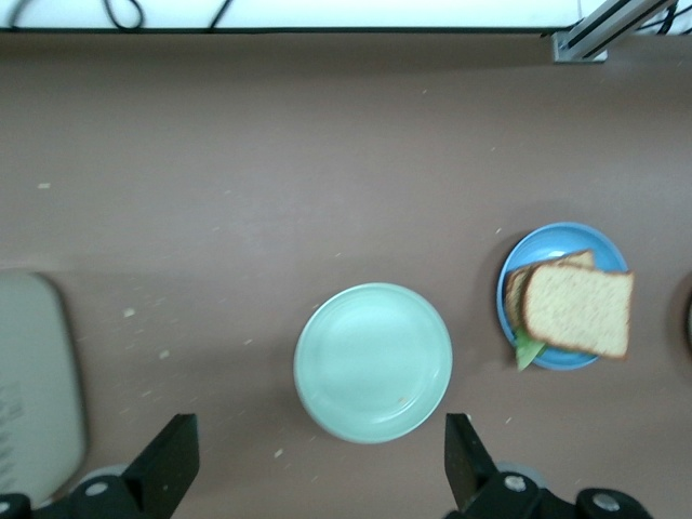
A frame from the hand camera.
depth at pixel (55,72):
49.3 centimetres
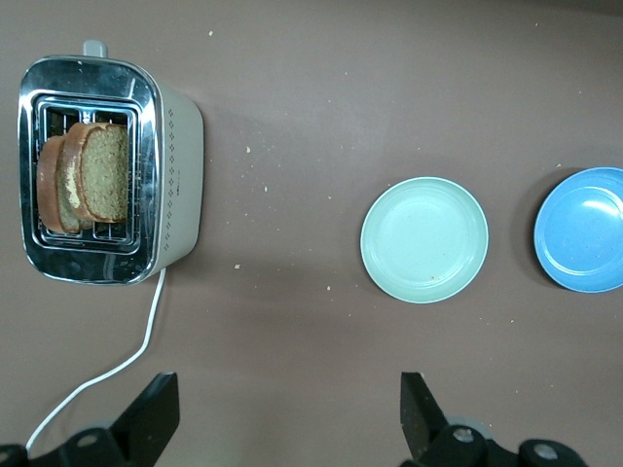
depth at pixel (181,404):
64.6 centimetres
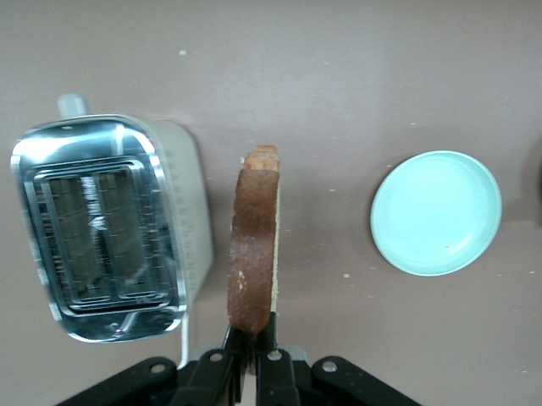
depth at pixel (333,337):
57.1 centimetres
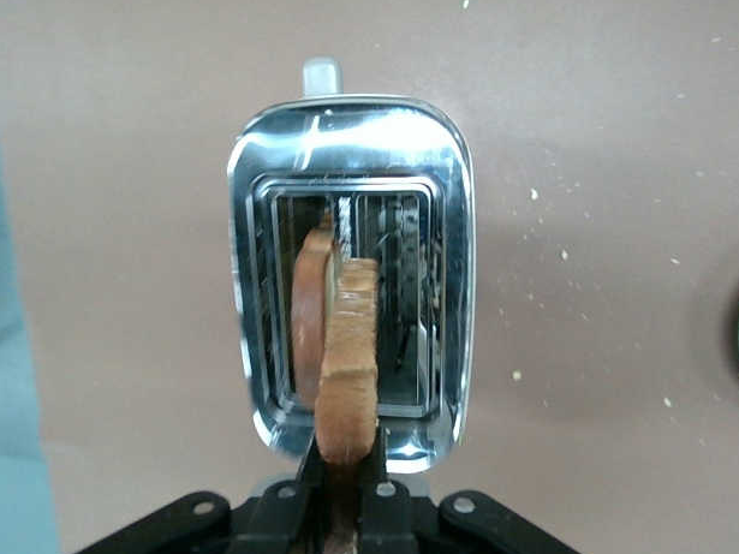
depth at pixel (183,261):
50.4 centimetres
